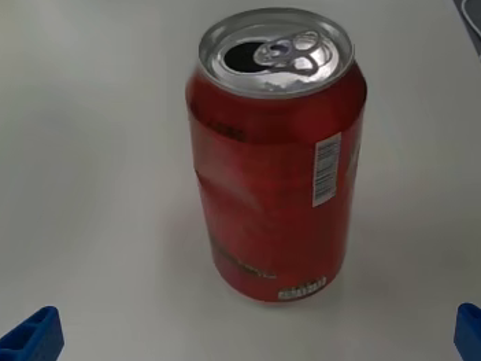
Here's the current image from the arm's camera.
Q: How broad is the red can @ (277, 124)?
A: roughly 0.06 metres
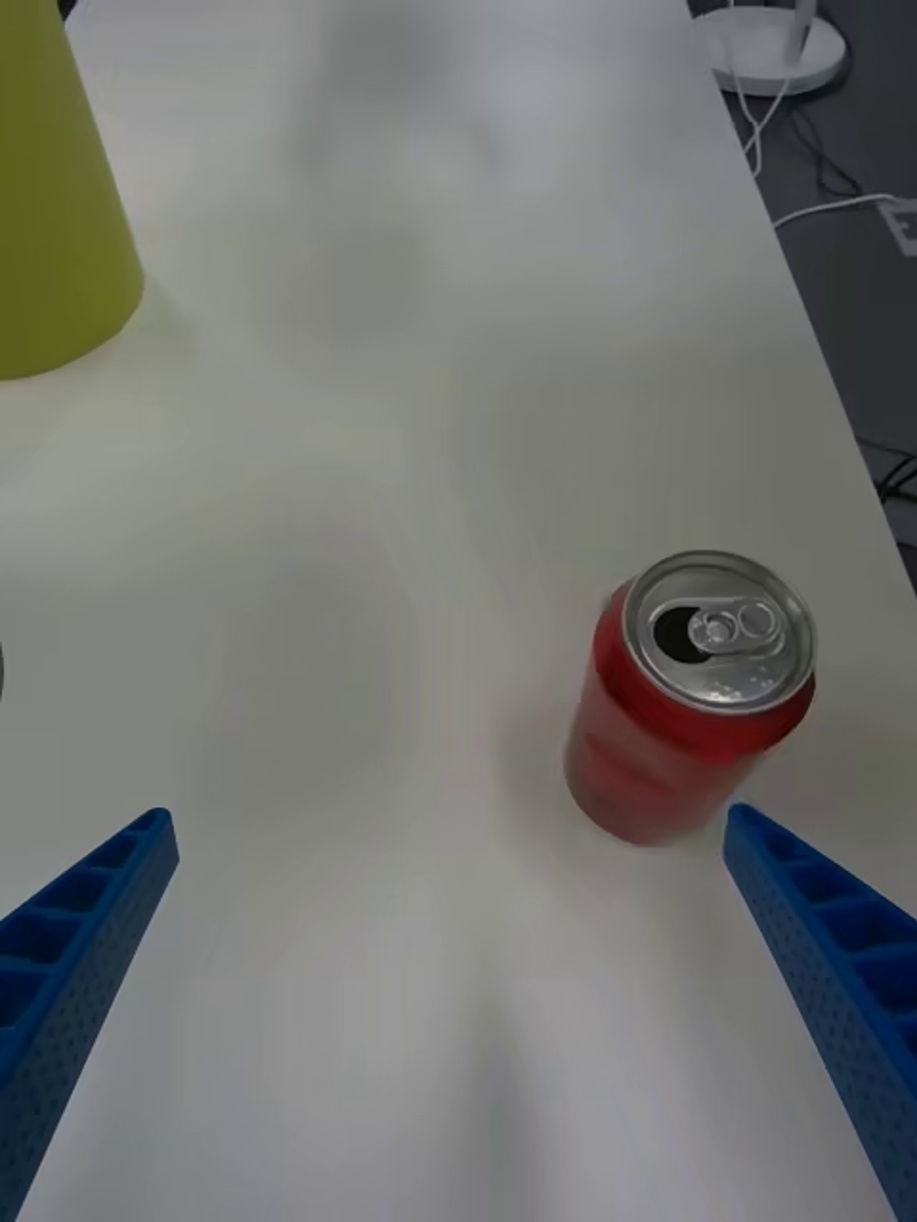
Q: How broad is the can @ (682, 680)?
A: roughly 0.06 metres
